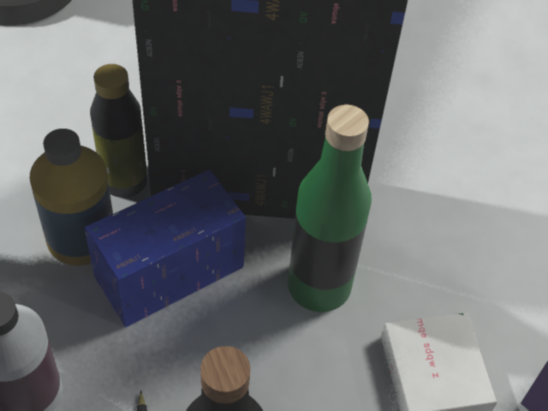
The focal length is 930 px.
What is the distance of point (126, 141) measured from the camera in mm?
848

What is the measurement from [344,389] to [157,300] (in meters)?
0.182

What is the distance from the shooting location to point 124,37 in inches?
41.07

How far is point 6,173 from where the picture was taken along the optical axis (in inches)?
36.36

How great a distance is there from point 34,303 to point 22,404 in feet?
0.403

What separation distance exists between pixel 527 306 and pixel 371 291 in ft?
0.476

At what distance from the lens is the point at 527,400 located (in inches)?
31.27

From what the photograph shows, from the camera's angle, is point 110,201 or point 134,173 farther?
point 134,173

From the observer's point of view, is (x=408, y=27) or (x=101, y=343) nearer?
(x=101, y=343)

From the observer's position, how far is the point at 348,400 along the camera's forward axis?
2.624 feet

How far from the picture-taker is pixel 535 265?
0.891m

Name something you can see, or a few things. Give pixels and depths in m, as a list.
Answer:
- box (167, 247): 0.784 m
- bottle (118, 131): 0.833 m

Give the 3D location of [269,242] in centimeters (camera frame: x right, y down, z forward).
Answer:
(-0.5, 3.6, 89.1)

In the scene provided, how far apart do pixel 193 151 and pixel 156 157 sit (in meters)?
0.036

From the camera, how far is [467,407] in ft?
2.541

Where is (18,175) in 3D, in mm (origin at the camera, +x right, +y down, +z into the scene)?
(-254, -30, 923)

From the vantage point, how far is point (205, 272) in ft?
2.750

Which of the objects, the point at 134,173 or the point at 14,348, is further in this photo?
the point at 134,173
